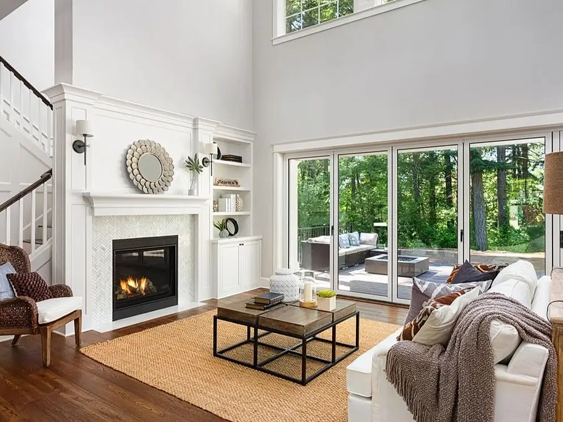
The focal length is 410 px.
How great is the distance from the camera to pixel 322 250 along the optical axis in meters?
6.12

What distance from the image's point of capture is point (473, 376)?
1777mm

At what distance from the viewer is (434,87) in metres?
5.07

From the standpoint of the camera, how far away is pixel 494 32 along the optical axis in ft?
15.4

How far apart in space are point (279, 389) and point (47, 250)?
2.88m

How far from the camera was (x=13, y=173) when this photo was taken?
4952 millimetres

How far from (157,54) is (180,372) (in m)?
3.87

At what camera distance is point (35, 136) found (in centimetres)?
543

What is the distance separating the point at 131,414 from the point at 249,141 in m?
4.66

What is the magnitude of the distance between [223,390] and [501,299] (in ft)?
6.18

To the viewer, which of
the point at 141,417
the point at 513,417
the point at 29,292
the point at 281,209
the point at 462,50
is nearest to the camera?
the point at 513,417

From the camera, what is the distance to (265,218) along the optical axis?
254 inches

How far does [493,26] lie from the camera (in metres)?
4.69

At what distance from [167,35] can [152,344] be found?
3.84 metres

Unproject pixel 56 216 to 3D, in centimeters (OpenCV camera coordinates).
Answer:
(-229, 6, 404)

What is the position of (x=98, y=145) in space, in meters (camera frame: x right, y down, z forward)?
(-1.99, -0.71, 4.34)

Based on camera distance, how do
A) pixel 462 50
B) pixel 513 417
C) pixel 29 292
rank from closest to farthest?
1. pixel 513 417
2. pixel 29 292
3. pixel 462 50

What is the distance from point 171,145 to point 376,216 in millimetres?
2901

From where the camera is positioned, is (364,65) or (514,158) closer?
(514,158)

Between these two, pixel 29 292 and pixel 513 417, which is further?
pixel 29 292

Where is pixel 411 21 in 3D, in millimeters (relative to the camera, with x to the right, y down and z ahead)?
(1633, -2397, 5215)

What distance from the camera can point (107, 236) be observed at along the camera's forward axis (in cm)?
445

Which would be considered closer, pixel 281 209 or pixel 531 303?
pixel 531 303
